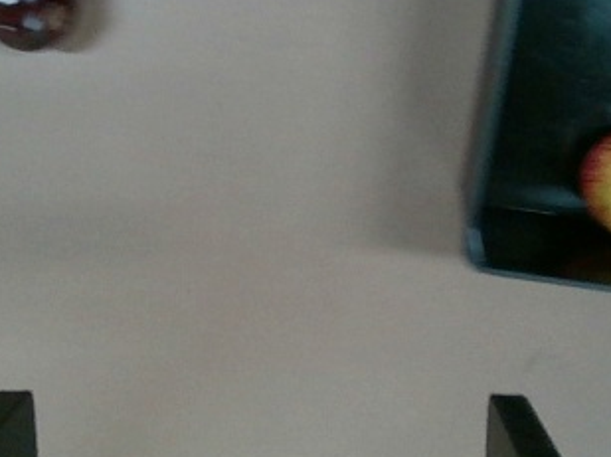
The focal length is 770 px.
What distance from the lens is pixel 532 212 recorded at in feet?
1.652

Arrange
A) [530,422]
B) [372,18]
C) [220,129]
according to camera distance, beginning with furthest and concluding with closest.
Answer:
[220,129], [372,18], [530,422]

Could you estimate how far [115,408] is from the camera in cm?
57.5

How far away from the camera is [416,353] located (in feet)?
1.782

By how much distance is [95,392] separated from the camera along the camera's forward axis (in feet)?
1.878

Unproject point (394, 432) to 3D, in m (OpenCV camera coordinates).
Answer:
(0.064, 0.144, 0.564)

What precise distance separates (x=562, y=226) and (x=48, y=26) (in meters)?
0.339

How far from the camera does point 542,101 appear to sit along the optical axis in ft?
1.574

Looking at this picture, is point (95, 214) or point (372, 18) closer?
point (372, 18)

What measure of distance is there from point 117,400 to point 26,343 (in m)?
0.078

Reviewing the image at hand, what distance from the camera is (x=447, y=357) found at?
1.780ft

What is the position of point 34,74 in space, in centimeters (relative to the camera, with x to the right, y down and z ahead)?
(-17.9, -10.2, 49.8)

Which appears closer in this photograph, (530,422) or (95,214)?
(530,422)

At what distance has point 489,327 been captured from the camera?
1.749 feet

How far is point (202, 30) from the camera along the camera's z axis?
481 millimetres

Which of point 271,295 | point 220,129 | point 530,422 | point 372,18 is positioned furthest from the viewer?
point 271,295

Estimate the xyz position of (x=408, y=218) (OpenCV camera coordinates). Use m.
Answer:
(0.068, -0.007, 0.512)

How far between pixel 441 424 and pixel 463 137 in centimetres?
20.8

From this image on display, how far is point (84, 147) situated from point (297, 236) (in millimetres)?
155

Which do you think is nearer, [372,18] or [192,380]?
[372,18]

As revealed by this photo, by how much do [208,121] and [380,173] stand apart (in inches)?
4.64

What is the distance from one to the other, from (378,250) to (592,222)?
0.463 feet

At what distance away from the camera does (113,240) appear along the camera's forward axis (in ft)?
1.747
